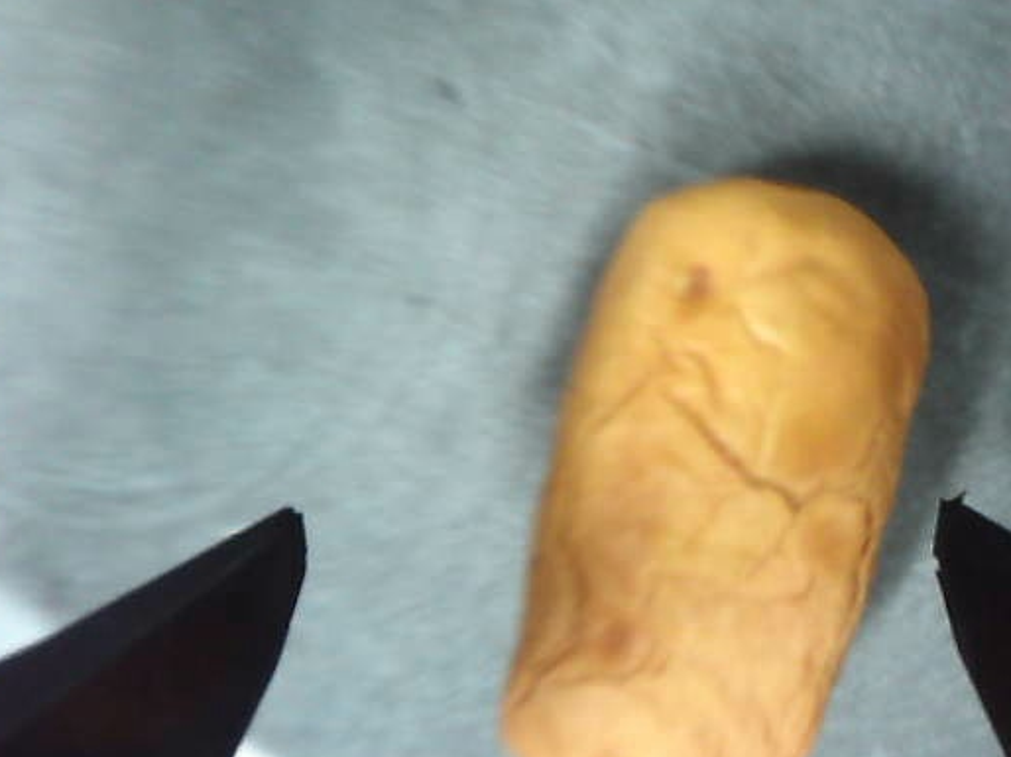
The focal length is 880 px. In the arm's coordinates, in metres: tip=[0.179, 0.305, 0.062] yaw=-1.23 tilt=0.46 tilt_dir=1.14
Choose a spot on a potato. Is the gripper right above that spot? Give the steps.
Potato: at (742, 398)
Going straight down, the gripper lands at: (626, 534)
Error right in the image ~ 0.017 m
Error up in the image ~ 0.021 m
Image right, in the arm's axes = (cos(yaw), sin(yaw)) = (cos(-1.23), sin(-1.23)) = (0.334, -0.942)
Image up, in the arm's axes = (-sin(yaw), cos(yaw)) = (0.942, 0.334)
Move = error right * image right + error up * image up = 0.017 * (0.334, -0.942) + 0.021 * (0.942, 0.334) = (0.025, -0.009) m
New position = tip + move = (0.179, 0.305) + (0.025, -0.009) = (0.204, 0.296) m
Distance to move = sqrt(0.025**2 + (-0.009)**2) = 0.027 m
Lined up (within 0.02 m)? 0.027 >= 0.02, so no
